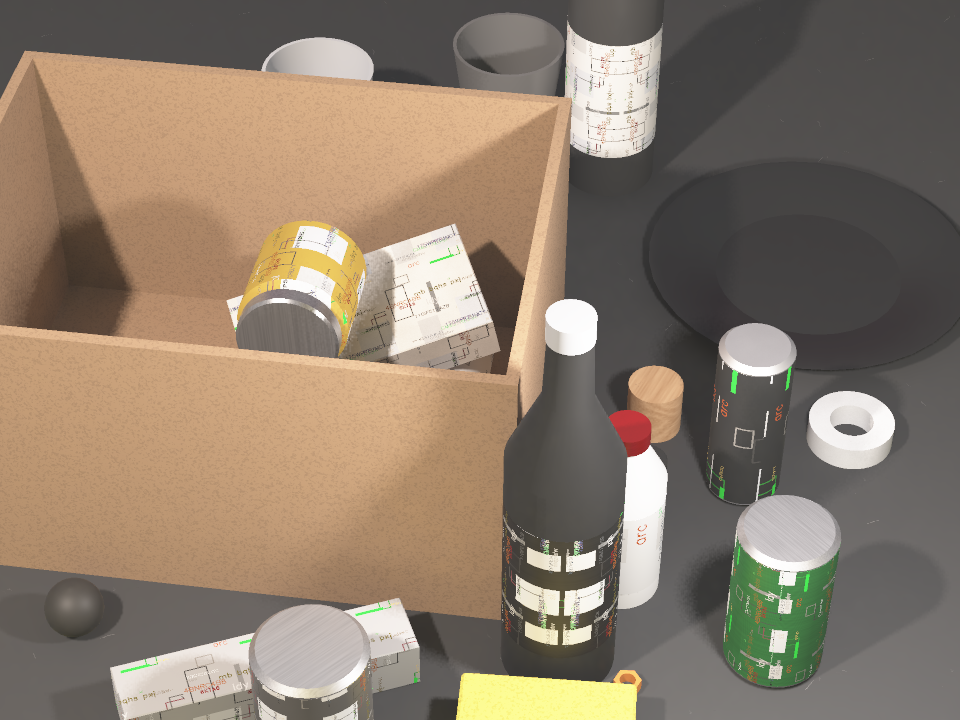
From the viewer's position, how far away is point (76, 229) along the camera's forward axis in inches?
67.79

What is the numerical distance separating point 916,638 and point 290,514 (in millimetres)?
429

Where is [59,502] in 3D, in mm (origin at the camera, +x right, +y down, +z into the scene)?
(-282, 96, 1497)

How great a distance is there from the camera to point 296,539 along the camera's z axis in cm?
148.8

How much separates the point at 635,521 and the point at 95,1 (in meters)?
0.870

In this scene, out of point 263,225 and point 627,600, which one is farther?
point 263,225

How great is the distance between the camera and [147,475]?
146.6 centimetres

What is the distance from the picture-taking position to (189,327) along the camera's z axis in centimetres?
172.7

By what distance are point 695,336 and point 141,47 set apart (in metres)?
0.609

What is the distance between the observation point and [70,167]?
1.681 meters

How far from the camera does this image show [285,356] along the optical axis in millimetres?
1383

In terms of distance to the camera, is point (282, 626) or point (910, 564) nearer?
point (282, 626)

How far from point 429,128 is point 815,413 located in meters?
0.351

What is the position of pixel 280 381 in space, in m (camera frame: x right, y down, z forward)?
(-0.124, 0.013, 1.390)

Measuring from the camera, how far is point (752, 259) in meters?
1.787

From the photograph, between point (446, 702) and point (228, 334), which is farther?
point (228, 334)

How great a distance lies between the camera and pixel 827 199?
1.836m
